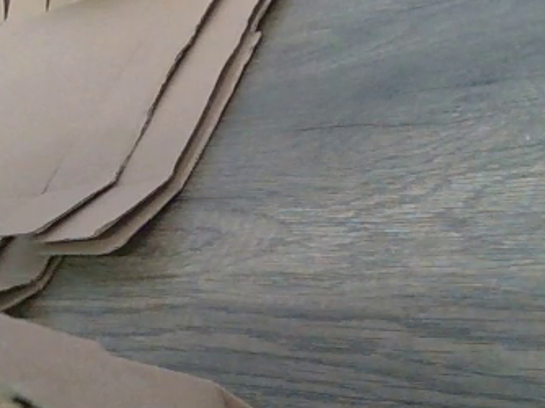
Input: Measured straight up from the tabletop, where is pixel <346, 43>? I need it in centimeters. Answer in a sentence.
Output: Pixel <346, 43> is 0.0 cm above the tabletop.
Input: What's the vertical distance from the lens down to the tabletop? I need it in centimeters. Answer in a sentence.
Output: The camera is 18.7 cm above the tabletop.
